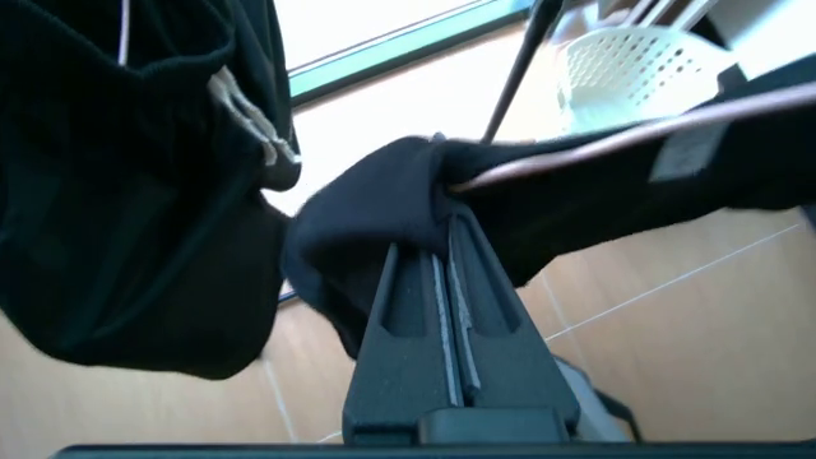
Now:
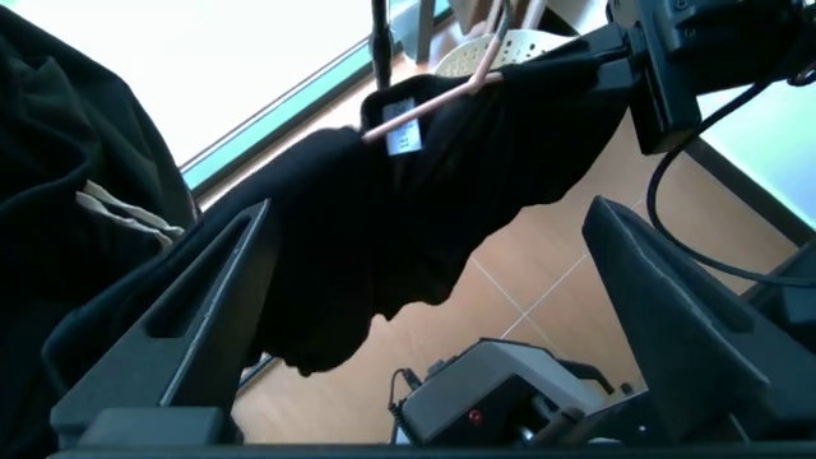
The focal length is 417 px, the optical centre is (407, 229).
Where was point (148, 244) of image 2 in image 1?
[254, 151]
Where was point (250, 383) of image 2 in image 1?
[283, 304]
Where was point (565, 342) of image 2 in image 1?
[601, 370]
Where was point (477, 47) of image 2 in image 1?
[616, 37]
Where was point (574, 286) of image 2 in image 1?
[627, 317]
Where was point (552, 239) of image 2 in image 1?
[623, 263]
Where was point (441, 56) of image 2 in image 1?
[571, 36]
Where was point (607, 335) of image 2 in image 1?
[647, 379]
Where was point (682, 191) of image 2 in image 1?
[785, 259]
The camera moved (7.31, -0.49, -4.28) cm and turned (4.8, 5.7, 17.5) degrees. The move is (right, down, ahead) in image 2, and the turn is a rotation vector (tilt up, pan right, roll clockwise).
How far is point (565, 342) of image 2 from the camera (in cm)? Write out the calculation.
Same point in image 1: (601, 370)
Lens distortion: small
Without the rotation = (601, 370) rotated by (-4.8, -5.7, -17.5) degrees = (595, 344)
Shift in x = 595 − 565 = 30 px
Pixels from centre = 595 − 407 = 188 px
Depth = (focal length × move right − pixels from centre × move ahead) / shift = (417 × 7.31 − 188 × (-4.28)) / 30 = (3048.27 − (-804.64)) / 30 = 3852.91 / 30 = 128.4 cm
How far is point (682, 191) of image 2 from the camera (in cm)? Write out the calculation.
Same point in image 1: (785, 259)
Lens distortion: small
Without the rotation = (785, 259) rotated by (-4.8, -5.7, -17.5) degrees = (713, 190)
Shift in x = 713 − 682 = 31 px
Pixels from centre = 713 − 407 = 306 px
Depth = (focal length × move right − pixels from centre × move ahead) / shift = (417 × 7.31 − 306 × (-4.28)) / 31 = (3048.27 − (-1309.68)) / 31 = 4357.95 / 31 = 140.6 cm
